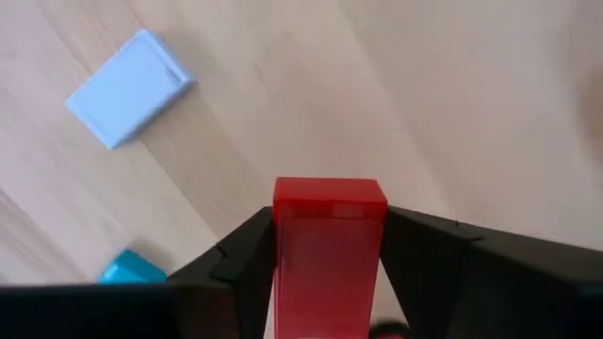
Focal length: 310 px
**If the red block located at <330, 210> and the teal block located at <130, 269> were slid sideways until both sat on one line of sight from the camera, which would block the view of the other, the teal block located at <130, 269> or the red block located at <330, 210>?**
The red block

**Which thirds line would the white block located at <143, 76> have to cross the centre of the frame to reach: left or right?**
Right

**Poking the white block located at <143, 76> so it drifts toward the red block located at <330, 210>: left or right side, as the camera sees it?**
Left

**From the viewpoint of someone looking back toward the camera, is the teal block located at <130, 269> on their left or right?**
Right

**Would a block dropped immediately to the image-left of the teal block located at <130, 269> crowd the space between the teal block located at <130, 269> and the red block located at <330, 210>?**
No

